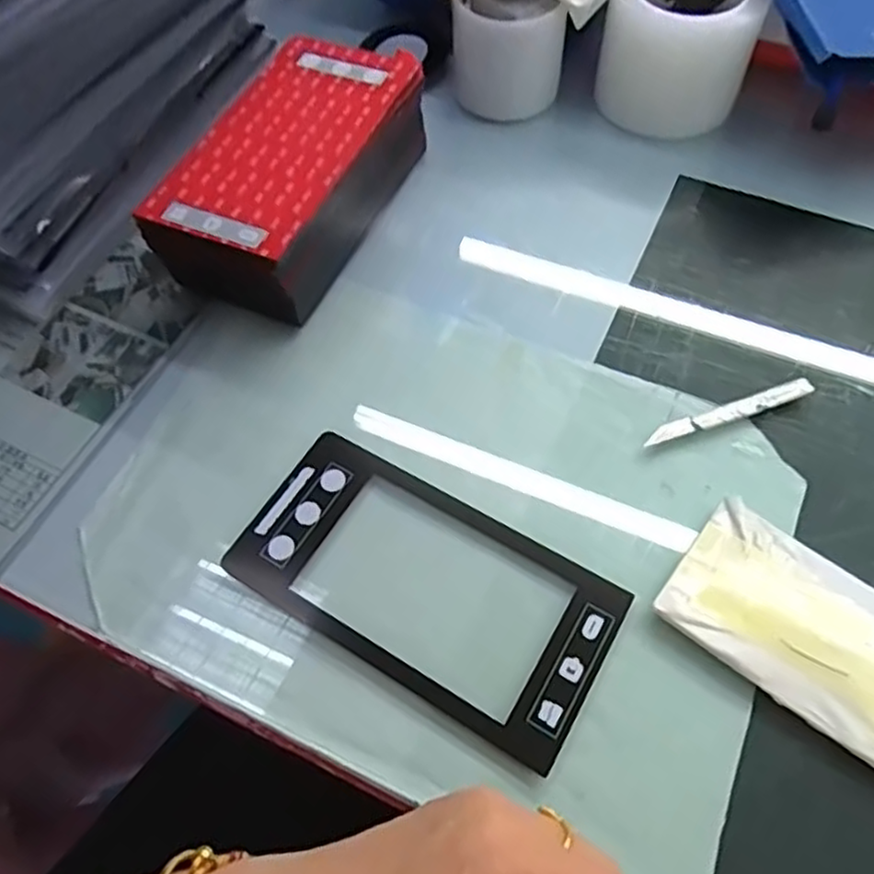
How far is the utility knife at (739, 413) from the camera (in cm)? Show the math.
Opposite edges: (642, 445), (814, 386)
True span parallel to the image plane ≈ 10.7 cm
Span in pixels = √((814 - 642)² + (445 - 386)²) = 182 px
Focal length ≈ 700 px
Distance from the camera = focal length · true span / span in pixels = 700 · 10.7 / 182 = 41.2 cm
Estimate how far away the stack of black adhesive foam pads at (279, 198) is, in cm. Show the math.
Opposite edges: (402, 50), (227, 302)
True span parallel to the image plane ≈ 20.9 cm
Span in pixels = √((402 - 227)² + (302 - 50)²) = 307 px
Distance from the camera = focal length · true span / span in pixels = 700 · 20.9 / 307 = 47.7 cm
